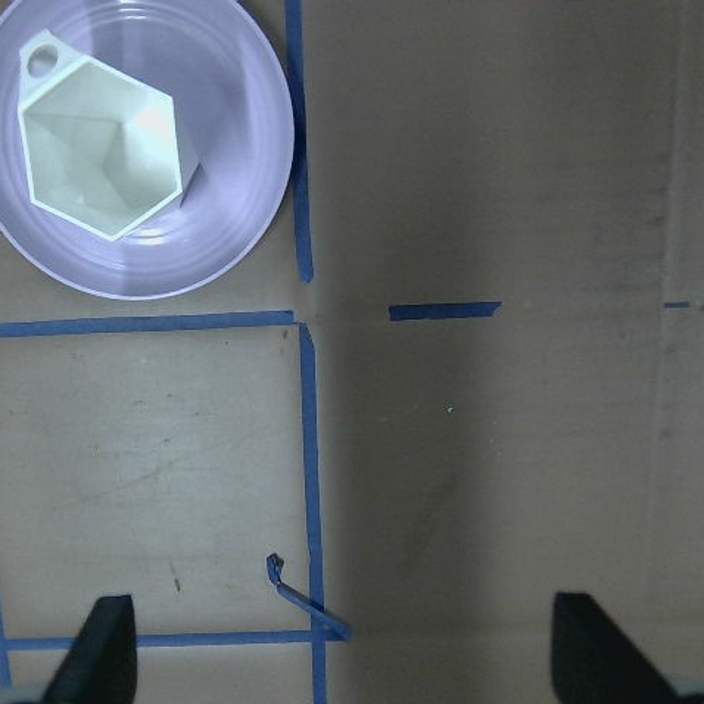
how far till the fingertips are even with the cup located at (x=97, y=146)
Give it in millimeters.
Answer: 287 mm.
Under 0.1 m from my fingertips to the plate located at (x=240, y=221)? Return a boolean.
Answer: False
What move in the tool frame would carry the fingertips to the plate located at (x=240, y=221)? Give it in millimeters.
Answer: 47 mm left; 114 mm up; 287 mm forward.
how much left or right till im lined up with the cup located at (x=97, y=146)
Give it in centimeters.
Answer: 13.6 cm left.
